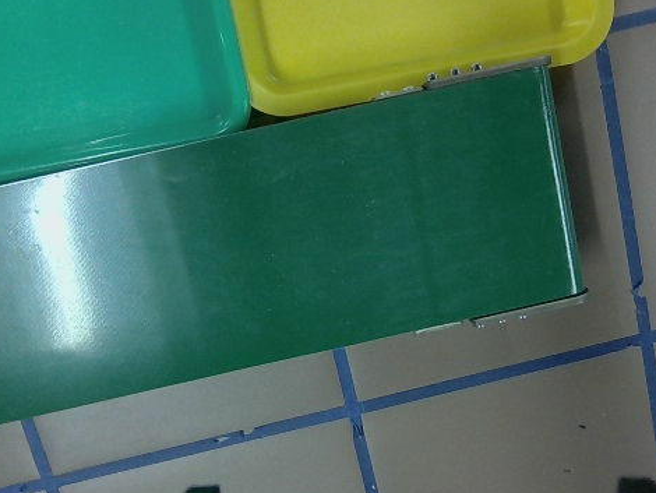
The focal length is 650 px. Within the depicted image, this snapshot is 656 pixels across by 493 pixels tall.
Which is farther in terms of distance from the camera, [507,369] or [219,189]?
[507,369]

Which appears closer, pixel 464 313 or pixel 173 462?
pixel 464 313

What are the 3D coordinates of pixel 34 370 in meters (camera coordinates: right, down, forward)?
(-0.190, 0.081, 0.429)

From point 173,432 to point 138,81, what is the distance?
0.869 feet

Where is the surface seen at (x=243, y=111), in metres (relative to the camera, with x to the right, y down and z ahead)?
(-0.056, -0.091, 0.441)

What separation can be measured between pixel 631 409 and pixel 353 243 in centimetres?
28.1

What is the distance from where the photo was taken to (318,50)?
1.524 ft

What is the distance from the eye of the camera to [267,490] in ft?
1.701

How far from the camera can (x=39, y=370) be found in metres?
0.429

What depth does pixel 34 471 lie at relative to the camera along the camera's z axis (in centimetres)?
51.6

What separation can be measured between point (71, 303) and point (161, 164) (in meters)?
0.107

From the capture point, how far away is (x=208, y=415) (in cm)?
50.8

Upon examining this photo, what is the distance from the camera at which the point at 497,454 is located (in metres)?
0.514

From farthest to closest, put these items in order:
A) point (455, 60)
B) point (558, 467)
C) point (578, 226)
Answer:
point (558, 467)
point (578, 226)
point (455, 60)

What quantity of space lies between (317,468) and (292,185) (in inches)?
9.45

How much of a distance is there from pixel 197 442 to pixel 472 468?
22.1 centimetres

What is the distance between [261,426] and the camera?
0.510 metres

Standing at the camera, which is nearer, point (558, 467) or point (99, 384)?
point (99, 384)

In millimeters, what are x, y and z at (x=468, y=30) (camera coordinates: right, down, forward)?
(100, -154, 461)

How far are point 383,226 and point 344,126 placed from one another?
0.222ft

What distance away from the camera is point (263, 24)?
461mm

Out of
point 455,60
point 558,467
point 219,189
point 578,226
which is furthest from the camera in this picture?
point 558,467

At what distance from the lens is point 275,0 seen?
45.9 centimetres
